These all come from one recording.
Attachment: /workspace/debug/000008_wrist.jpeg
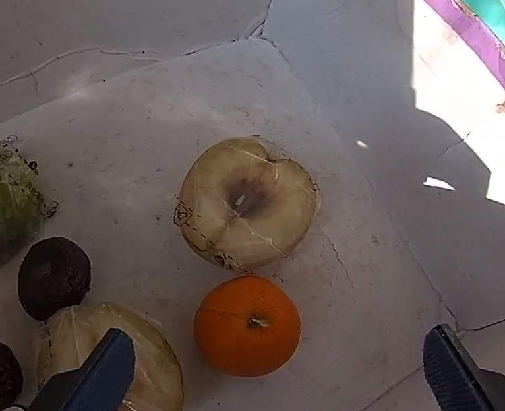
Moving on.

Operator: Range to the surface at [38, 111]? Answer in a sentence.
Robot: The camera is separated from the surface at [38, 111] by 9.0 inches.
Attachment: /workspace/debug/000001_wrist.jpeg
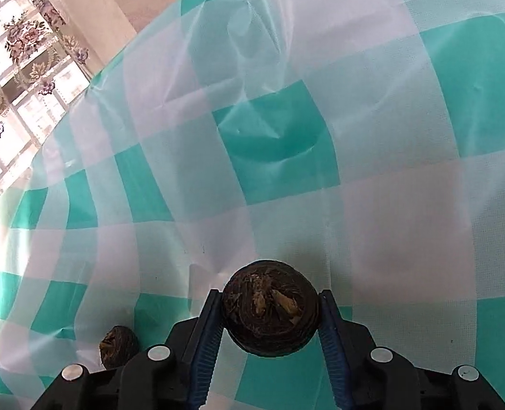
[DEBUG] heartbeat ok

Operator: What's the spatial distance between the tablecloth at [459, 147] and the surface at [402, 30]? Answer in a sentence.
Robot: The distance from the tablecloth at [459, 147] to the surface at [402, 30] is 2.1 inches.
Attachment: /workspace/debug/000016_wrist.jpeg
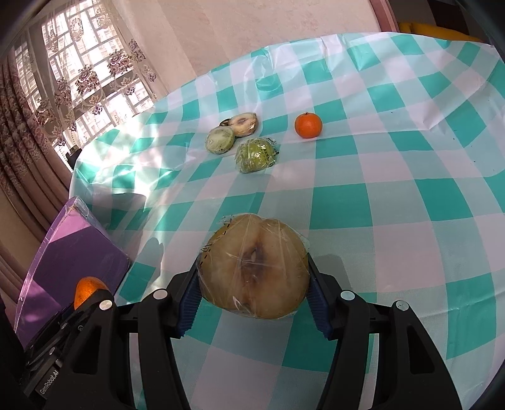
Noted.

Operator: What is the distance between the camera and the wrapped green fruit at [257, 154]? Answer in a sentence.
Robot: The photo places the wrapped green fruit at [257, 154] at a depth of 10.0 inches.
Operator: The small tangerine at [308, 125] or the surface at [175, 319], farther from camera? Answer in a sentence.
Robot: Between the small tangerine at [308, 125] and the surface at [175, 319], the greater distance from the camera belongs to the small tangerine at [308, 125].
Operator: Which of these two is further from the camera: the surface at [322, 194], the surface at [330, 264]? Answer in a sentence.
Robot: As for the surface at [322, 194] and the surface at [330, 264], the farther away is the surface at [322, 194].
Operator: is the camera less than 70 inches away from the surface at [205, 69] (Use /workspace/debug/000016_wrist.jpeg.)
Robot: Yes
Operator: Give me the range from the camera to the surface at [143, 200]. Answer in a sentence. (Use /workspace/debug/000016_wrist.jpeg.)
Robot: The surface at [143, 200] sits 14.9 inches from the camera.
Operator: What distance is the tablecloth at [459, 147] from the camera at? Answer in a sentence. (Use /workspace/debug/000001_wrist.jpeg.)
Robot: The tablecloth at [459, 147] sits 3.6 inches from the camera.
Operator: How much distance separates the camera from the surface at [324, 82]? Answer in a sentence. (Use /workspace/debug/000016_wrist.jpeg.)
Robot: The scene depth at the surface at [324, 82] is 12.4 inches.
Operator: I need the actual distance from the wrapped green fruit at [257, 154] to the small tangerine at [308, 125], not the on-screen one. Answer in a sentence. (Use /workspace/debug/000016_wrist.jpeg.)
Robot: From the wrapped green fruit at [257, 154] to the small tangerine at [308, 125] it is 3.7 inches.
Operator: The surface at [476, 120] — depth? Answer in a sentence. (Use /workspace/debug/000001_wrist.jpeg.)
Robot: The scene depth at the surface at [476, 120] is 3.4 inches.
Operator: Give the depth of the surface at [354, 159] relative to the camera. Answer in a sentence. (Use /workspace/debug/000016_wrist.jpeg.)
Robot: The surface at [354, 159] has a depth from the camera of 8.2 inches.
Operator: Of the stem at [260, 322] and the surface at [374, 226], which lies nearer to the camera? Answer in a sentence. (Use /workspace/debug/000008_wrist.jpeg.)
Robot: In the comparison between the stem at [260, 322] and the surface at [374, 226], the closer to the camera is the stem at [260, 322].
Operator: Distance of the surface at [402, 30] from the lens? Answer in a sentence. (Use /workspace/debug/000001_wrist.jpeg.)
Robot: The depth of the surface at [402, 30] is 3.6 inches.
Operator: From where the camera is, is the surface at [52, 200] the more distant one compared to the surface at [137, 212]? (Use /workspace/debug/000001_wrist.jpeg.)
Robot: Yes
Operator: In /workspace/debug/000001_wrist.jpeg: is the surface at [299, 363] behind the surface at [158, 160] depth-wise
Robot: No
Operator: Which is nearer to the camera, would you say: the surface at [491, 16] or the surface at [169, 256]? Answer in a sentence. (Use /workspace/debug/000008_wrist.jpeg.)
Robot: Between the surface at [491, 16] and the surface at [169, 256], the one that comes first in depth is the surface at [169, 256].
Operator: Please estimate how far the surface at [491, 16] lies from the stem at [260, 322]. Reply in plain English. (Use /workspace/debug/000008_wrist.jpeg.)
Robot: Straight-line distance, the surface at [491, 16] to the stem at [260, 322]: 10.8 inches.
